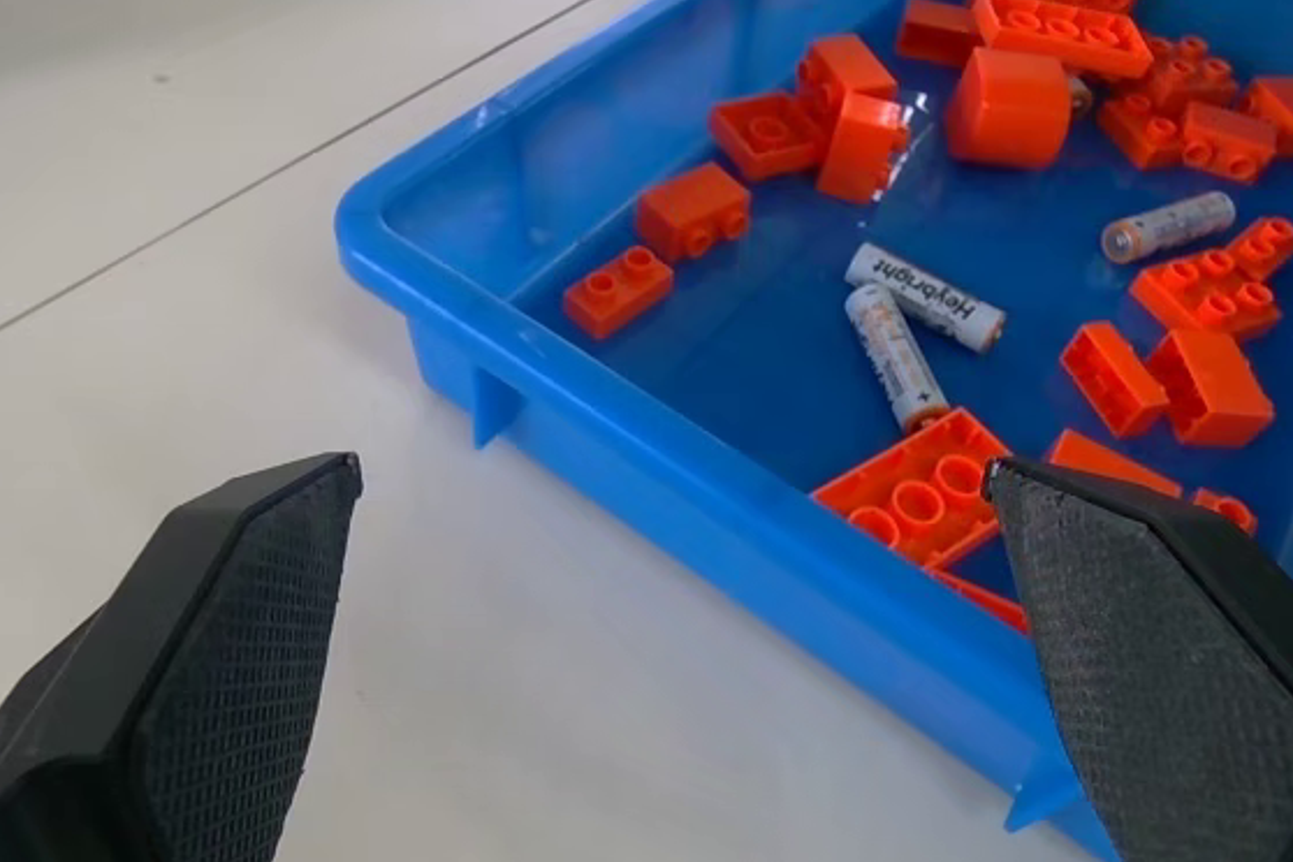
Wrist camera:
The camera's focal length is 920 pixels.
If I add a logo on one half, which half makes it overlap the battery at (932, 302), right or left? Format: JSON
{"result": "right"}

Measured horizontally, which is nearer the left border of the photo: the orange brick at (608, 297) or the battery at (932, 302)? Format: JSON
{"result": "the orange brick"}

